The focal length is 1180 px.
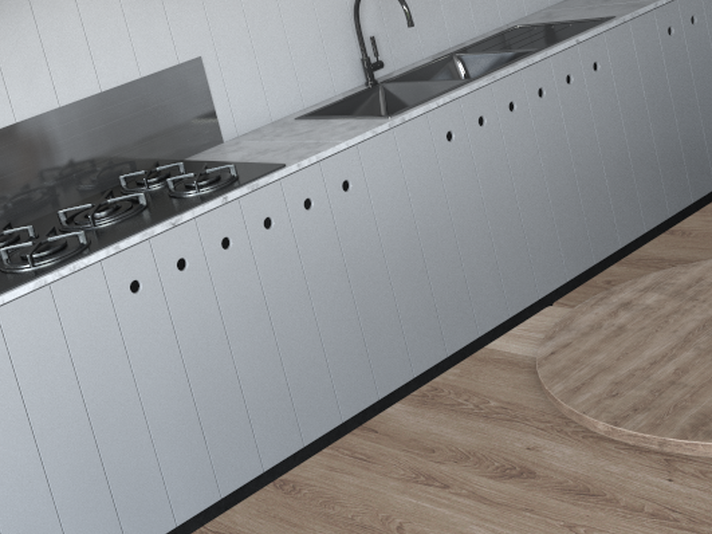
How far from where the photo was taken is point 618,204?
4.37 metres

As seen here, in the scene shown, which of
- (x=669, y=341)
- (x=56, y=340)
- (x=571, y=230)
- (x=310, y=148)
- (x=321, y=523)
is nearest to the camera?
(x=321, y=523)

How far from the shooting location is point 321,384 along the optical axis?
3495 mm

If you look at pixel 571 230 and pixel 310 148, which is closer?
pixel 310 148

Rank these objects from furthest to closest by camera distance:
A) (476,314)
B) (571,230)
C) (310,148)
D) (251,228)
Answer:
(571,230) > (476,314) > (310,148) > (251,228)

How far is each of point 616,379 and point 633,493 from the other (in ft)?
0.83

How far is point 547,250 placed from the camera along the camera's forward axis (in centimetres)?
413

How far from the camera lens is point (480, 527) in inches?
57.3

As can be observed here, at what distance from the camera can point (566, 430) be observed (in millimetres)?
1628

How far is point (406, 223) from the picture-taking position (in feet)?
12.1

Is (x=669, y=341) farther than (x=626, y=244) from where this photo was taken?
No

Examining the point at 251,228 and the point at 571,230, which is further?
the point at 571,230

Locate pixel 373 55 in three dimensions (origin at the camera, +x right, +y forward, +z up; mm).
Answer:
(66, 4299, 763)

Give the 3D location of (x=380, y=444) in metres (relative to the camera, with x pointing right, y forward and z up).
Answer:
(0.03, 1.69, -0.24)

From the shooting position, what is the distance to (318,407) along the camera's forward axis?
138 inches

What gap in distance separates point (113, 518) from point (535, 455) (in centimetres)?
174

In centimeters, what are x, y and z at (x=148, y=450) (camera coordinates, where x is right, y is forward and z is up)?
(-54, 311, -47)

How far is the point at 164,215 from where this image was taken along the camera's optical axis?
10.3ft

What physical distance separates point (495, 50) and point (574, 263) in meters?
0.79

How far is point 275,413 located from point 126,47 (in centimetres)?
120

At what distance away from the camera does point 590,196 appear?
4262mm

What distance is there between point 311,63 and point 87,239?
4.42 feet

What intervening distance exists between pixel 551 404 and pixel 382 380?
1.97 meters
